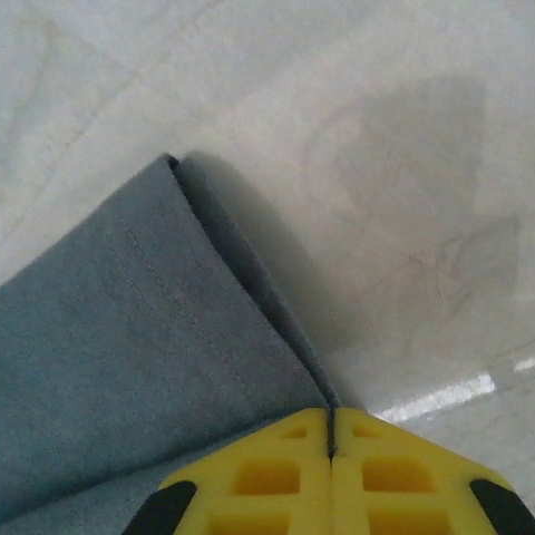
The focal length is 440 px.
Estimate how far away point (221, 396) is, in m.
0.121
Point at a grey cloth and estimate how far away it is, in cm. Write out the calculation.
Position in the image: (124, 353)
Edge pixels: (67, 236), (149, 464)
Span in the image = sqrt((149 - 67)**2 + (464 - 236)**2) = 242 px
True span ~ 7.3 cm
Distance = focal length * true span / span in the image = 440 * 7.3 / 242 = 13.3 cm
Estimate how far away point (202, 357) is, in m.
0.119
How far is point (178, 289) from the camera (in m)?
0.115
